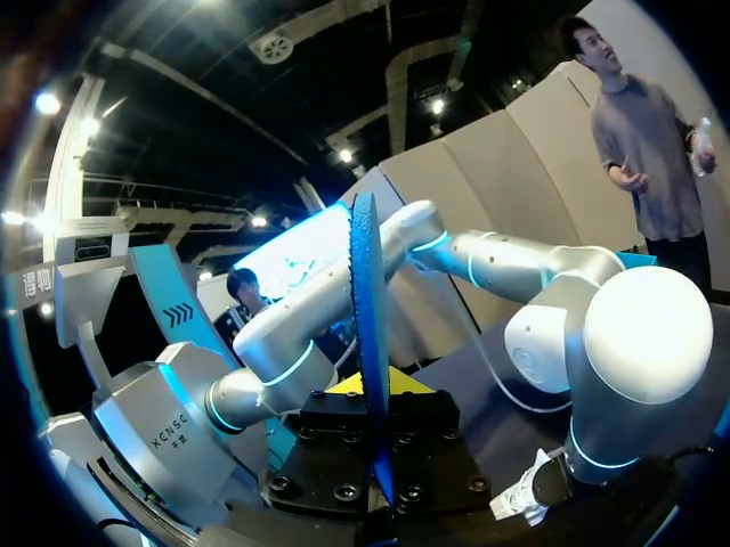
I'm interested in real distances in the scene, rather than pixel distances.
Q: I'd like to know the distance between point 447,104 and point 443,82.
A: 0.62 metres
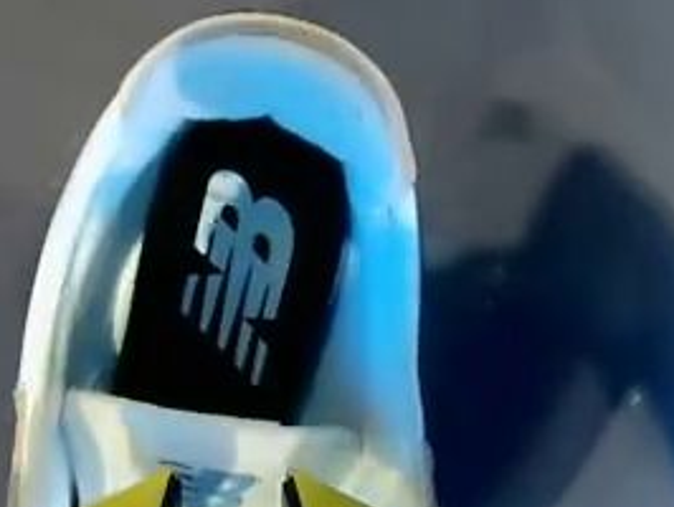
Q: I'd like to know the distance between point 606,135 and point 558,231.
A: 0.06 metres
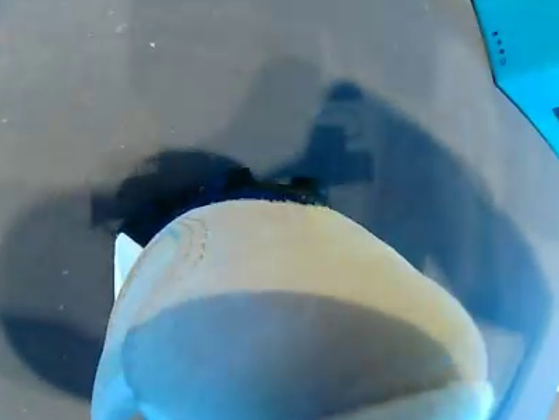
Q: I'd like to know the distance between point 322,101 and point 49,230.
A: 0.15 metres
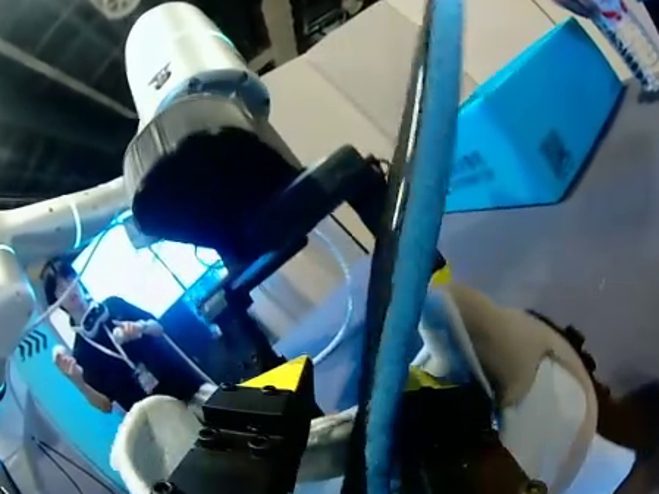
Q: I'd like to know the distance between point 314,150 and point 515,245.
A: 1.64 metres
